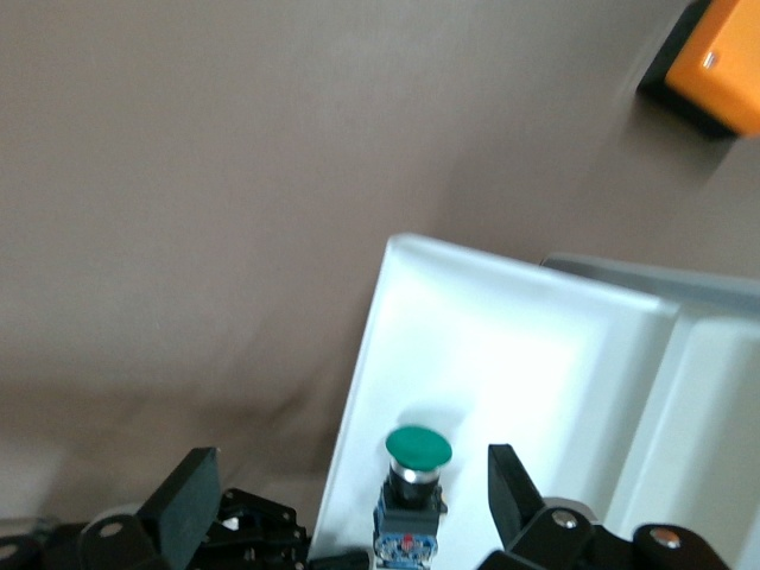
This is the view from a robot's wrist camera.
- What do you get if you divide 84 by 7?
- 84 divided by 7 is 12.
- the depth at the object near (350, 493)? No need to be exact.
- 10 inches.
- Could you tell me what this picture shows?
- A robot gripper's black fingers reach in from the bottom edge over a white divided tray holding a push button with a green top, with an orange and black object in the upper right corner on a brownish surface.
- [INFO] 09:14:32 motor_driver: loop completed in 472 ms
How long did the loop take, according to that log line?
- The loop took 472 ms.
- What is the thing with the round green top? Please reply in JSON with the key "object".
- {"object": "push button"}
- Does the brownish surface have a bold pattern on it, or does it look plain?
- It looks plain, with only soft shadows across it.
